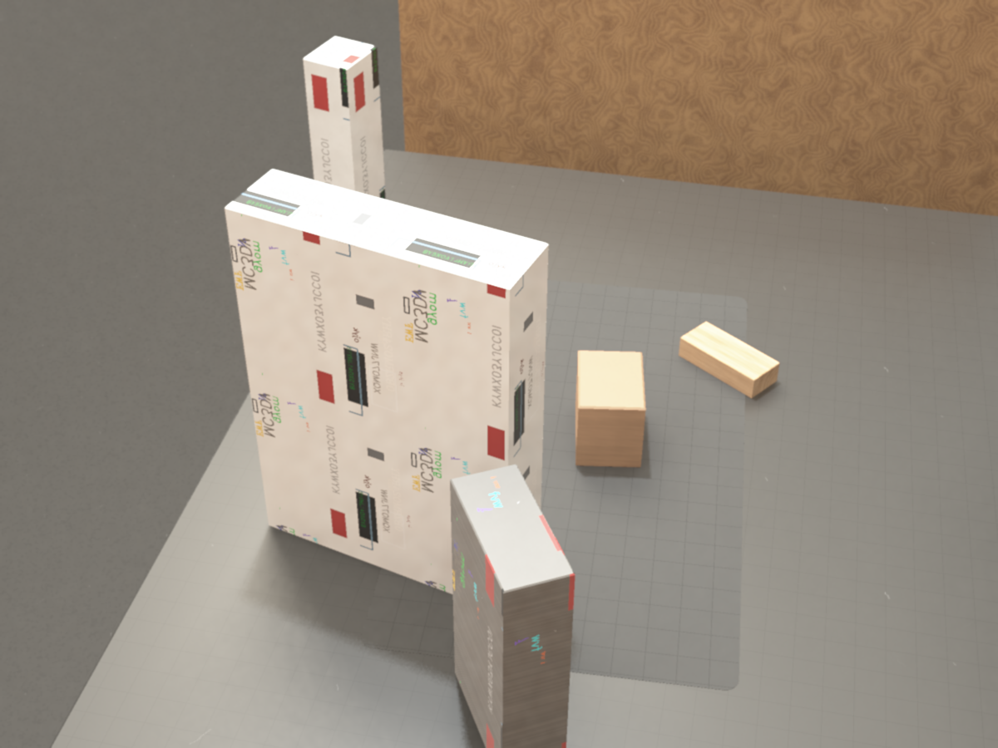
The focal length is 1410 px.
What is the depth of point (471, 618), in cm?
81.6
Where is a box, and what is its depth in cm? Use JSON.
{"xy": [384, 365], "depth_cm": 85.2}
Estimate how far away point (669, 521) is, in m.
1.007
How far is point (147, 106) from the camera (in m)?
2.783
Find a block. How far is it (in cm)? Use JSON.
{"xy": [610, 409], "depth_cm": 101.6}
